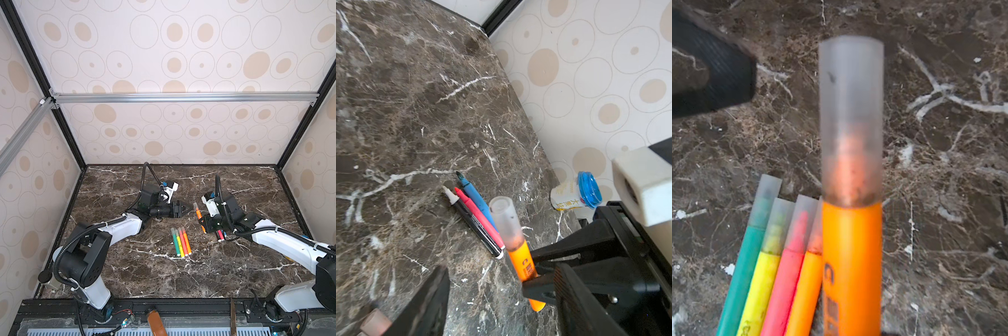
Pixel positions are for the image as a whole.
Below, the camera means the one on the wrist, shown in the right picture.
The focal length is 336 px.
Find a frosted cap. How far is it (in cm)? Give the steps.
Position in the image: (851, 115)
Edge pixels: (819, 121), (883, 121)
Size in pixels = 883 - 819 = 64 px
True size ≈ 1.5 cm
Depth = focal length · true size / size in pixels = 336 · 1.5 / 64 = 7.9 cm
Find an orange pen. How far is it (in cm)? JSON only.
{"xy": [852, 272], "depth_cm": 7.9}
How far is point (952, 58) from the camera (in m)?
0.234
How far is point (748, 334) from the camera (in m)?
0.216
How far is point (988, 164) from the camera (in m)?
0.212
